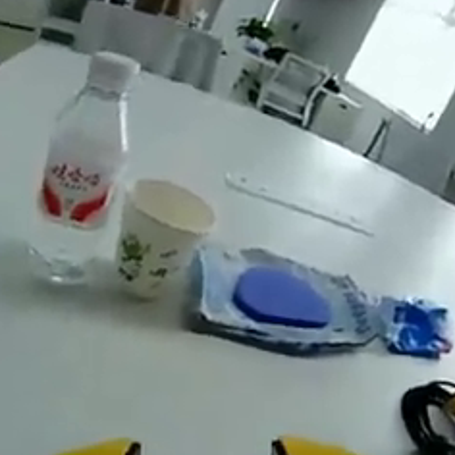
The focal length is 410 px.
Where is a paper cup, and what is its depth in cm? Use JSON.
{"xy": [159, 253], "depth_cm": 29.8}
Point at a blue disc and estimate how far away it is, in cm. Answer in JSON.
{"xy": [268, 295], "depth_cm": 38.1}
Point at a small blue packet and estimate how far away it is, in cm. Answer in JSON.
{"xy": [415, 324], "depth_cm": 46.8}
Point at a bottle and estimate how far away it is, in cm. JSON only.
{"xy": [85, 160], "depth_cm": 24.4}
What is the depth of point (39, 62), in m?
0.771
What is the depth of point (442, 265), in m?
0.743
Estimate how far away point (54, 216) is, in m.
0.266
